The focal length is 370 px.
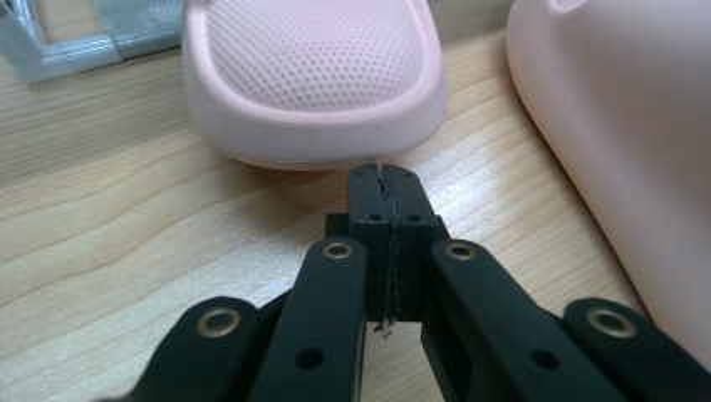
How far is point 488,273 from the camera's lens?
6.8 cm

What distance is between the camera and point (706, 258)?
0.110 metres

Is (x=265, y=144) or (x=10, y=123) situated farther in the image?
(x=10, y=123)

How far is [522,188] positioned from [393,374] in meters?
0.091

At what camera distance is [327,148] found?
0.104 meters

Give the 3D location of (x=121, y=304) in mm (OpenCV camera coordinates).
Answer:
(-71, 31, 110)

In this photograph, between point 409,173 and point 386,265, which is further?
point 409,173

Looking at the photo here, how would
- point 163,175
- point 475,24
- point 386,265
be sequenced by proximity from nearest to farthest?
point 386,265
point 163,175
point 475,24

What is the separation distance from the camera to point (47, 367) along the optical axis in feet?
0.328

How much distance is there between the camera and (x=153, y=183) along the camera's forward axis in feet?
0.424

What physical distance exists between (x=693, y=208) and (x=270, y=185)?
13.8cm

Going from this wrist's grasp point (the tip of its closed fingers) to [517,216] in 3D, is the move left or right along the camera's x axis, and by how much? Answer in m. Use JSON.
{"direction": "right", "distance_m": 0.059}

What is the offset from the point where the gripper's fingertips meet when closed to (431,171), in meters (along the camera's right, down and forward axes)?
(0.026, -0.007, 0.040)

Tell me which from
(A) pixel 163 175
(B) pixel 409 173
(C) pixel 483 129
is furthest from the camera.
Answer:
(C) pixel 483 129

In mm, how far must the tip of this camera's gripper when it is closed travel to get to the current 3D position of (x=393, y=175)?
9

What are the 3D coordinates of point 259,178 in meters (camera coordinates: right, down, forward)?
(-0.036, -0.009, 0.136)

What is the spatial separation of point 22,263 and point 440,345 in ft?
0.413

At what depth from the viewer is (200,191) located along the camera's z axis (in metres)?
0.130

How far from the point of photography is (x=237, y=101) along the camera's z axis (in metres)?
0.101

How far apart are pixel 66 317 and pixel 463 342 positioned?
113 millimetres

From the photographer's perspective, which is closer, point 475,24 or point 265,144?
point 265,144

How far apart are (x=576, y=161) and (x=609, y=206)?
0.071 ft

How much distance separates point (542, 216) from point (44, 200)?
0.592ft

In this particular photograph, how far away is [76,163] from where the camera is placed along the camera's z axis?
0.129m

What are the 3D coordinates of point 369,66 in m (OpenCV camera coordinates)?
(0.004, -0.039, 0.105)

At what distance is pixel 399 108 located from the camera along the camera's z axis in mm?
105

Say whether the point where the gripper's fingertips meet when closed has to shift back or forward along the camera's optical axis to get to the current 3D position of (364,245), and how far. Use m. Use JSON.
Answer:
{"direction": "back", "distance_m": 0.026}
